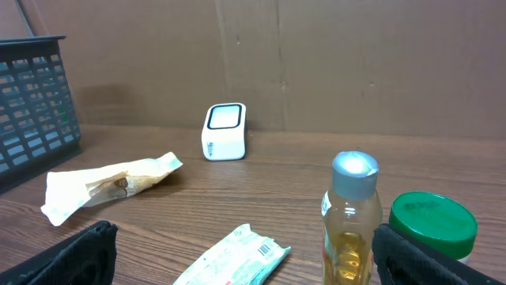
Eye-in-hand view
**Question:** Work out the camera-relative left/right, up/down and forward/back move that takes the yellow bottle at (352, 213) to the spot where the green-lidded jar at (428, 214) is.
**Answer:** Right by 9.1cm, then down by 1.7cm, then forward by 5.4cm.

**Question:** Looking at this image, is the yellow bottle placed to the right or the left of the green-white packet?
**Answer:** Right.

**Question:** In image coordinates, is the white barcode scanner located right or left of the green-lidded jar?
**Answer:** Left.

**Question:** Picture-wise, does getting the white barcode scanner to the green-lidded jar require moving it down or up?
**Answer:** Down.

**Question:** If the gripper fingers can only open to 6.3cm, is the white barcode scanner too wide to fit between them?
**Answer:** Yes.

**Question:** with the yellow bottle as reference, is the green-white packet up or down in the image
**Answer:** Down.

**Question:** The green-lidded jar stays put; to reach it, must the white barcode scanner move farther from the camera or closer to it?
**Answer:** Closer.

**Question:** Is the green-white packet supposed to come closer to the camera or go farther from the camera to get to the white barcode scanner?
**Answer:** Farther.

